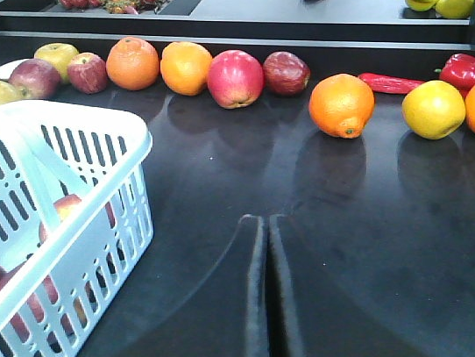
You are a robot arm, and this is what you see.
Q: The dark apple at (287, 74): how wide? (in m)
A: Just about 0.076 m.
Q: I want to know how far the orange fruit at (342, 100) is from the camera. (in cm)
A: Approximately 59.5 cm.
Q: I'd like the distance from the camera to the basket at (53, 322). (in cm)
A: Looks like 34.5 cm.
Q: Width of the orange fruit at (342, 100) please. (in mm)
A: I'd estimate 88 mm.
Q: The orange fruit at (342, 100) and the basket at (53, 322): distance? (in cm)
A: They're about 41.7 cm apart.
